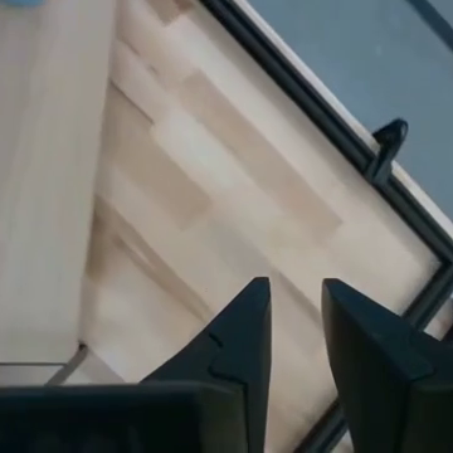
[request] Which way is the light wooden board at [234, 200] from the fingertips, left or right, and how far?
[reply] About 4.5 centimetres to the left.
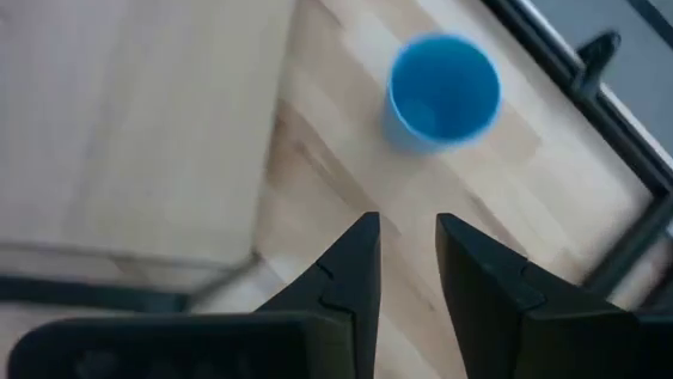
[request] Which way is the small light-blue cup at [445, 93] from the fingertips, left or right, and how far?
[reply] About 4.4 centimetres to the right.
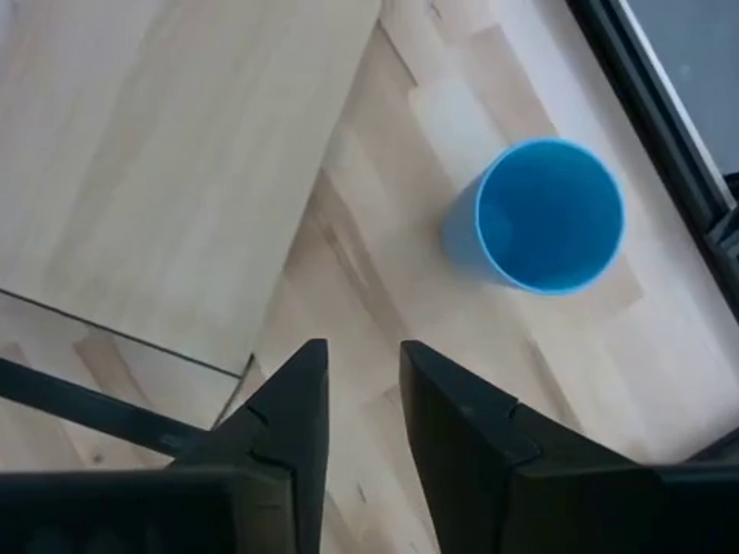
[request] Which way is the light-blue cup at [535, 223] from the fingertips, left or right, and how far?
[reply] About 12.3 centimetres to the right.
